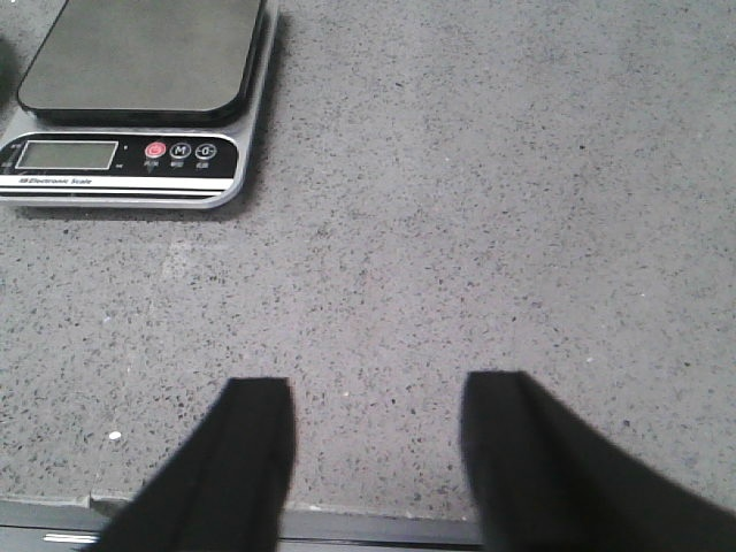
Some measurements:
I want to know how far point column 39, row 497 is from the camera.
approx. 246mm
What's nearer the camera in this picture, point column 340, row 60 or point column 484, row 403?
point column 484, row 403
Is point column 298, row 87 less than 700mm from the camera?
yes
Is point column 659, row 523 nearer than 50mm to the camera or not?
no
Checking: how far is point column 621, row 519 from my camera right now?
approx. 70mm
I need to know if point column 162, row 43 is closer than 200mm to the camera.
no
